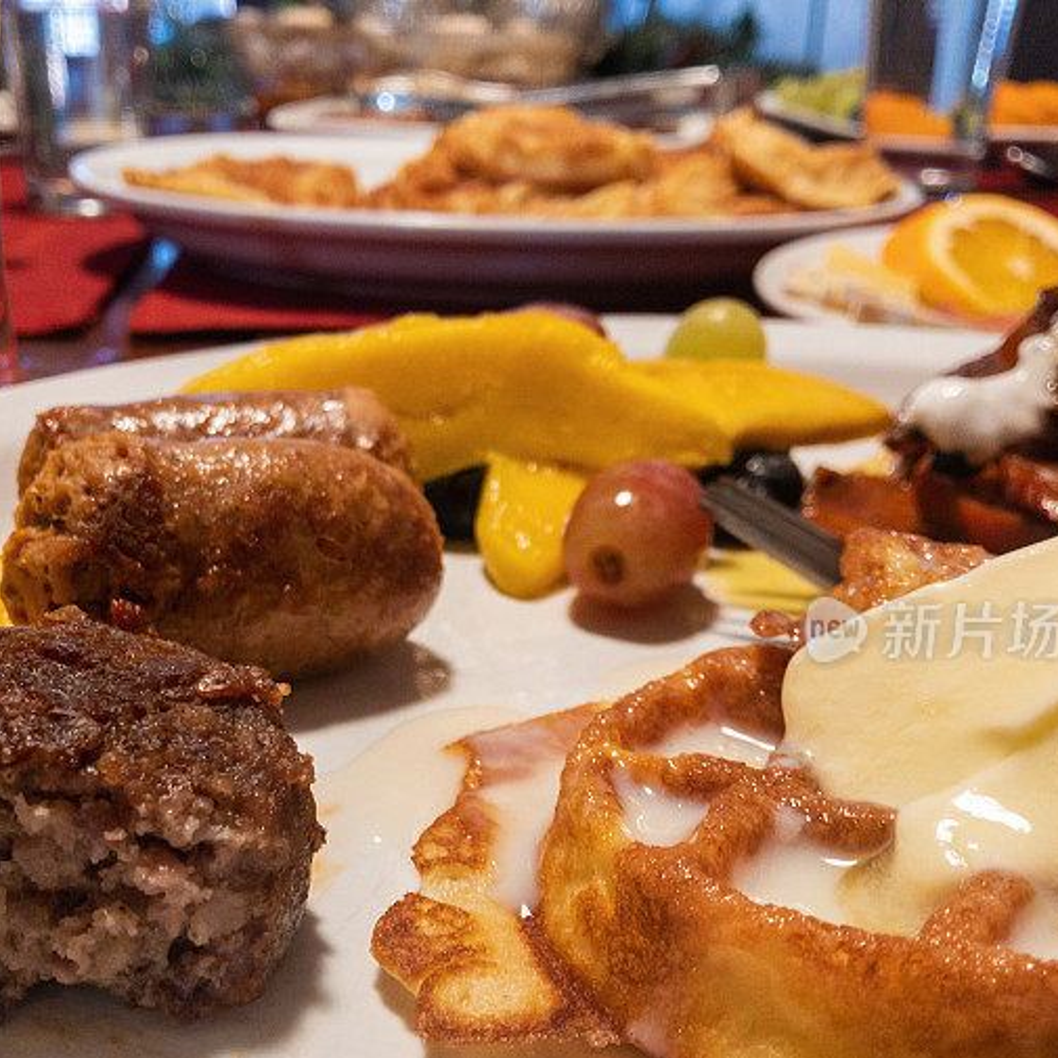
> What is the true 3D distance from the browned sausage link at pixel x=229, y=545 to the sliced mango at pixel x=552, y=394, in centimeters?
8.2 centimeters
> How far apart are the spot at x=137, y=977 and the bitten sausage patty at pixel x=7, y=830 in real space, point to point, in centimeters?
2.0 centimeters
> Is the browned sausage link at pixel x=229, y=545 less than 40 centimeters away from where the picture was taken? (Y/N)
Y
> Need depth of the bitten sausage patty at pixel x=7, y=830 from the camera. Measure in centimeters.
17.3 centimeters
> How far away from the viewer does the sliced mango at pixel x=552, y=394 sit, in centimeters?
28.5 centimeters
> How far into the scene is the spot at x=493, y=939, counting from the camera, in centimeters?
18.6 centimeters
> Which is closer to the camera if you compare the spot at x=916, y=434 and the spot at x=137, y=977?
the spot at x=137, y=977
